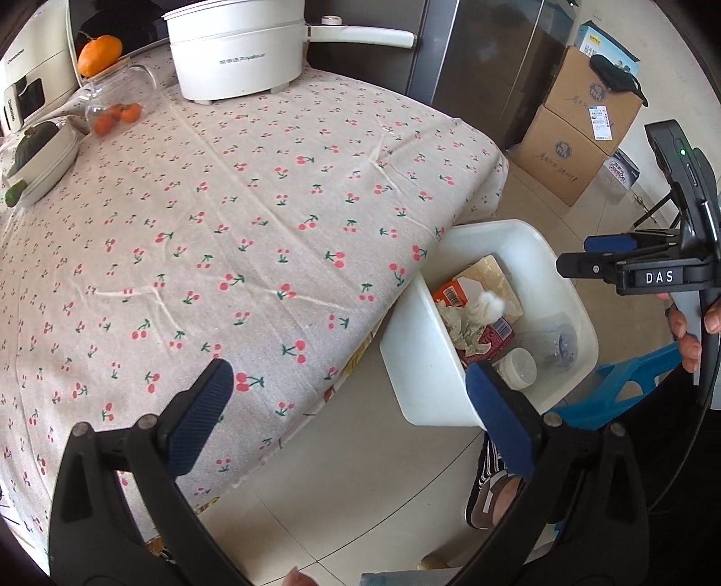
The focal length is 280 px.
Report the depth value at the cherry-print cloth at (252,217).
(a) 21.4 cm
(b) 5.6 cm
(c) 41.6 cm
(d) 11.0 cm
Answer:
a
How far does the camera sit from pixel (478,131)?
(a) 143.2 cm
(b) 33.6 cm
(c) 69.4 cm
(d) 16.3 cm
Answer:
b
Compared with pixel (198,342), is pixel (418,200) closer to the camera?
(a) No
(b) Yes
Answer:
a
